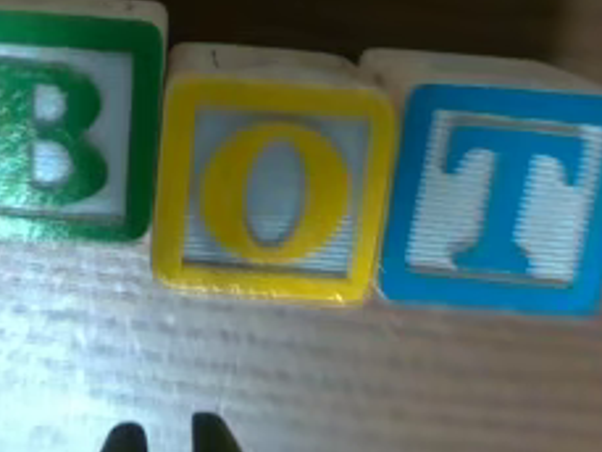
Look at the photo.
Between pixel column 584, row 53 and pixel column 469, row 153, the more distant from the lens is pixel column 584, row 53.
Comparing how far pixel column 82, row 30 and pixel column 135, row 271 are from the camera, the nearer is pixel column 82, row 30.
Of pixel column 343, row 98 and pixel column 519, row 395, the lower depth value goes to pixel column 343, row 98.
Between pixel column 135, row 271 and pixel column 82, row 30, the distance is 5.4cm.
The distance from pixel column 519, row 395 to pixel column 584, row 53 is 6.1cm.
